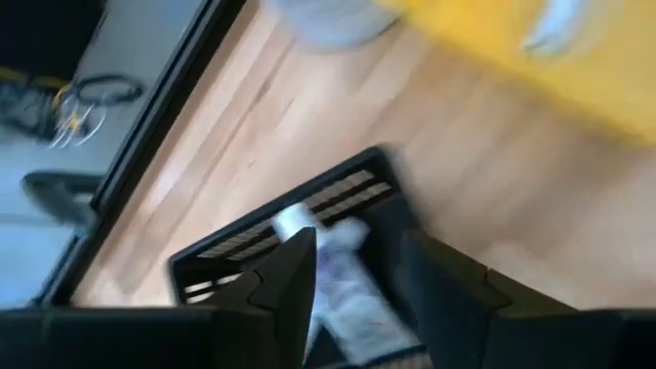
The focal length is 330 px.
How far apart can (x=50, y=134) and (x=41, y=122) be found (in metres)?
0.142

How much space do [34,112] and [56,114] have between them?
0.855 feet

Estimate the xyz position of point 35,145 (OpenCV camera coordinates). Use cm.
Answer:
(-186.3, -26.7, 206.9)

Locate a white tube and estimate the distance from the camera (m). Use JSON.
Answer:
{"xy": [343, 298], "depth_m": 0.170}

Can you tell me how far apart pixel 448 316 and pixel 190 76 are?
27.2 cm

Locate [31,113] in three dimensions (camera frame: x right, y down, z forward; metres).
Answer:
(-1.927, -0.477, 2.111)

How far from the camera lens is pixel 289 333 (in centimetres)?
7.1

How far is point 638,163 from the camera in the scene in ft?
0.490

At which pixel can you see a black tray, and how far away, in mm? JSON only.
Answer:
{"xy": [257, 241], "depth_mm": 204}

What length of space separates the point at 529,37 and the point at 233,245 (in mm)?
194

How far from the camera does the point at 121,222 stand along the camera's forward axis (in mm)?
308

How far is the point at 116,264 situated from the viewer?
30.7 centimetres

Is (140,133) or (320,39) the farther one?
(140,133)

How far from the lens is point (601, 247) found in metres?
0.153

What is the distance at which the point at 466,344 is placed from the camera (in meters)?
0.065

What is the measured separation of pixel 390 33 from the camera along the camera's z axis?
0.676ft

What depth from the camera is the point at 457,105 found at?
185mm

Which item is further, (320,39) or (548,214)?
(320,39)

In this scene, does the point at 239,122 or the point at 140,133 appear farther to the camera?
the point at 140,133
